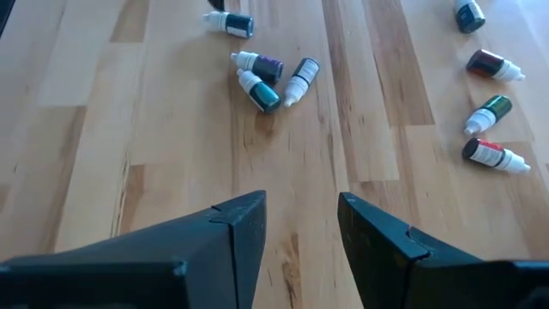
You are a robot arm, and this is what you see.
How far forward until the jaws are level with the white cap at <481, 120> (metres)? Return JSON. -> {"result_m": 0.135}
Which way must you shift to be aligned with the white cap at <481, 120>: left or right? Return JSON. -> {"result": "right"}
